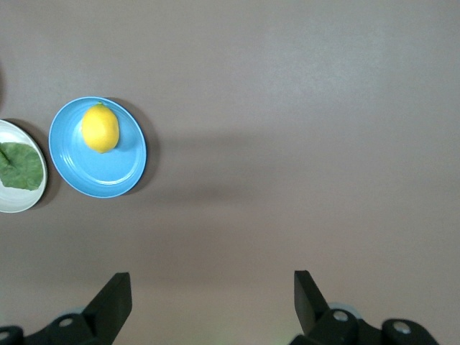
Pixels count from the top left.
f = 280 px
Tell me how wide the blue plate is. About 19.4 cm, judging by the image.
Not the length, the width: how wide is the lemon? Somewhere near 6.7 cm.
Along the viewing direction, how far away is the green lettuce? 58.1 cm.
